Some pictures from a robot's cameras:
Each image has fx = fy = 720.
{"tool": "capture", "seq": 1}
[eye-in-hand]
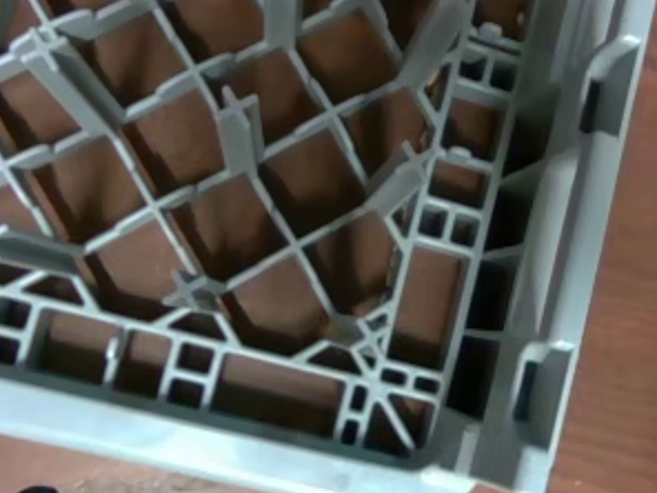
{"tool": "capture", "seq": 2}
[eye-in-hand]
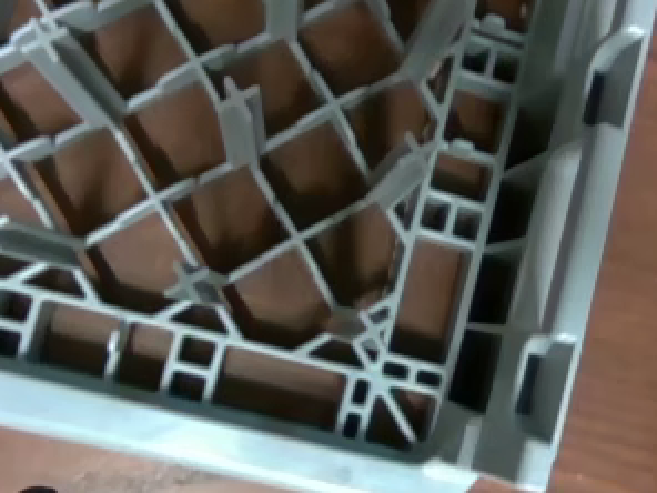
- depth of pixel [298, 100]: 29.8 centimetres
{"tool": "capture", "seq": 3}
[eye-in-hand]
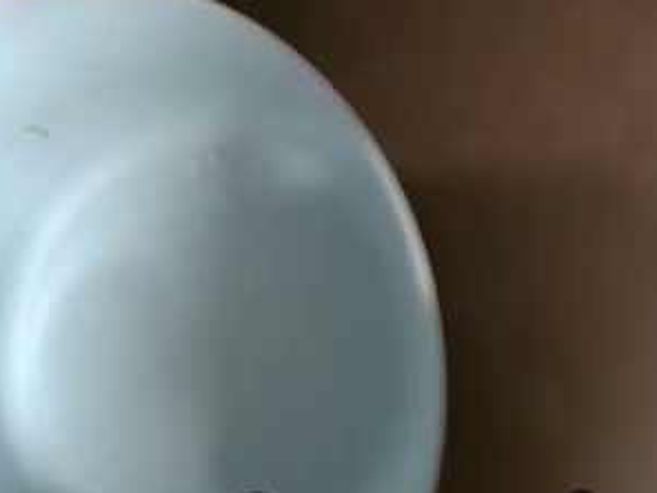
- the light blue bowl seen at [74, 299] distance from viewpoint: 13.8 centimetres
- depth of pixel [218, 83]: 12.1 centimetres
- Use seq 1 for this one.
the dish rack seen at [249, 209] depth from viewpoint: 29.5 centimetres
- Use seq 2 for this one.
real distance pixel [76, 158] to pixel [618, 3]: 20.6 centimetres
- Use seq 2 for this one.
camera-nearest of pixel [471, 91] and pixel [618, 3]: pixel [618, 3]
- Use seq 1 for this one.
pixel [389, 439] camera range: 28.3 centimetres
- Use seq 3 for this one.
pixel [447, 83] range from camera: 14.2 centimetres
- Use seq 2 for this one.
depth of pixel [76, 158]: 29.2 centimetres
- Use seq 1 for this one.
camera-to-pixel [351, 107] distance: 28.8 centimetres
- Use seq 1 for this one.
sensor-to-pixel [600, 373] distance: 30.3 centimetres
